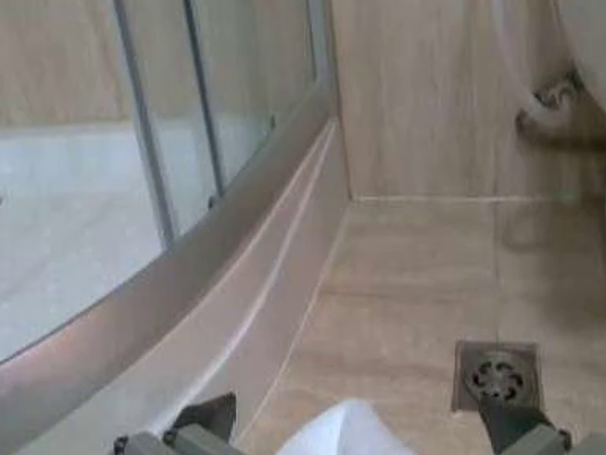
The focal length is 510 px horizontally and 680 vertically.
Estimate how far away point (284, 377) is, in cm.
65.1
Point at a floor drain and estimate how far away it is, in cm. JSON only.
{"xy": [493, 370], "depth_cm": 61.1}
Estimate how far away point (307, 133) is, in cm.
81.5
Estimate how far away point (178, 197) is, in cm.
54.9
